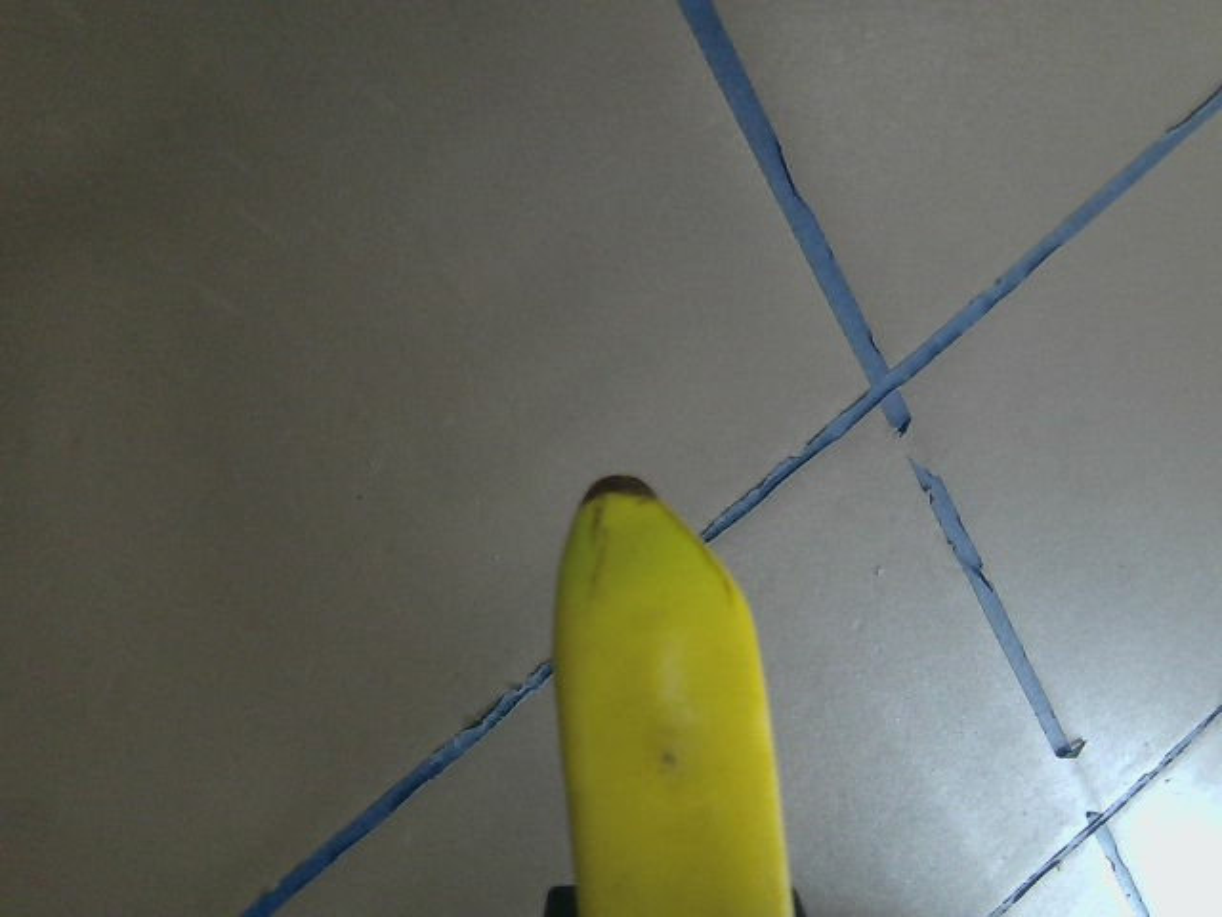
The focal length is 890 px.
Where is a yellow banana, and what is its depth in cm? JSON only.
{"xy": [673, 784], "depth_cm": 13.5}
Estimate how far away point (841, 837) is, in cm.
47.0
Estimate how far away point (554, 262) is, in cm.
28.8
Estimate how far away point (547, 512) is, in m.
0.324
